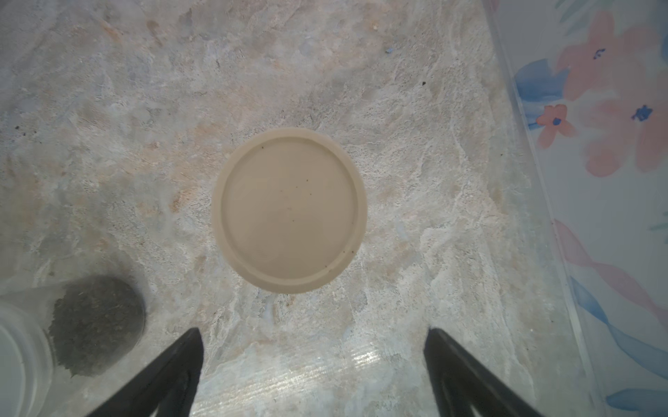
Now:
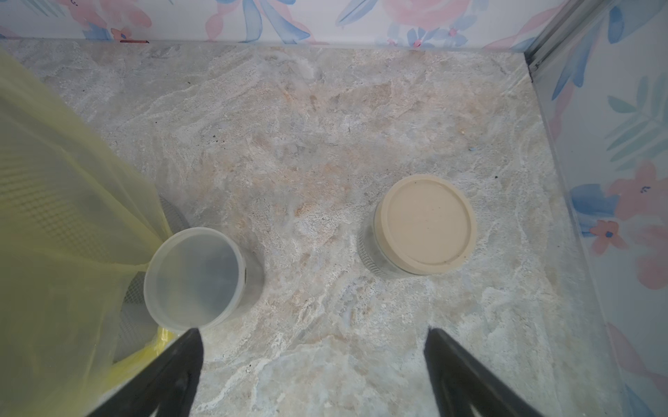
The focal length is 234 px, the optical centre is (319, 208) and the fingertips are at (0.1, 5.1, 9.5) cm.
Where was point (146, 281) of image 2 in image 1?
out of view
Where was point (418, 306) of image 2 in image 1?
[349, 276]
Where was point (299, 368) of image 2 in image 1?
[226, 389]
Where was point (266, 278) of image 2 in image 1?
[156, 303]
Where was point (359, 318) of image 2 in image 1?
[283, 312]
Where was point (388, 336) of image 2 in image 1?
[321, 321]
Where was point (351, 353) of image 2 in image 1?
[282, 353]
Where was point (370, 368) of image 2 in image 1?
[306, 362]
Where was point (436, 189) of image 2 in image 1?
[297, 148]
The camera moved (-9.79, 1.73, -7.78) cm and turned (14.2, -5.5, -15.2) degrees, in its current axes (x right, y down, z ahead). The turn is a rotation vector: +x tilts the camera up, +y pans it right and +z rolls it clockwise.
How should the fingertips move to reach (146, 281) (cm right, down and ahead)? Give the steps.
In image 1: out of view, so can't triangulate
Depth by eye ≈ 19.6 cm
Right of the camera ≈ -14.5 cm
Down from the camera ≈ 5.7 cm
Offset = (right, down, depth) − fingertips = (-14.5, 5.7, 19.6) − (0.1, 5.1, 9.5) = (-14.6, 0.6, 10.1) cm
Would the fingertips close on that exact spot? no
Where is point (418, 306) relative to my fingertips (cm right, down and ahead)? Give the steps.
In image 1: (349, 276)
Lens distortion: small
Without the rotation = (349, 276) rotated by (-14.2, 5.5, 15.2) degrees = (347, 356)
Disparity in x = 347 − 418 = -71 px
Pixels from centre = 347 − 319 = 28 px
Depth = (focal length × move right − pixels from centre × move ahead) / disparity = (234 × (-9.79) − 28 × (-7.78)) / (-71) = (-2290.86 − (-217.84)) / (-71) = -2073.02 / (-71) = 29.2 cm
Right of the camera ≈ 12.4 cm
Down from the camera ≈ 11.4 cm
Offset = (right, down, depth) − fingertips = (12.4, 11.4, 29.2) − (0.1, 5.1, 9.5) = (12.3, 6.3, 19.7) cm
Would the fingertips close on that exact spot? no
